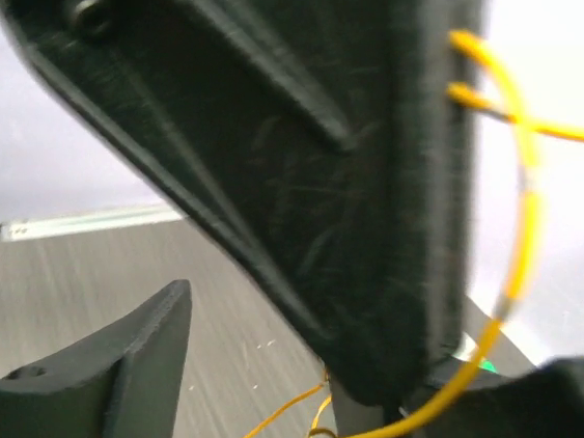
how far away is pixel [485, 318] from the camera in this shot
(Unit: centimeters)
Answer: Depth: 72.7 cm.
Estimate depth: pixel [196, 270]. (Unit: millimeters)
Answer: Somewhere near 615 mm.
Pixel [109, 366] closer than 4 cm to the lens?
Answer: no
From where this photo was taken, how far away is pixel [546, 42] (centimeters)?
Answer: Close to 63.6 cm.
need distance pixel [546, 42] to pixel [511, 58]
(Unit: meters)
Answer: Somewhere around 0.047 m.
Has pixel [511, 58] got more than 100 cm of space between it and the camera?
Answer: no
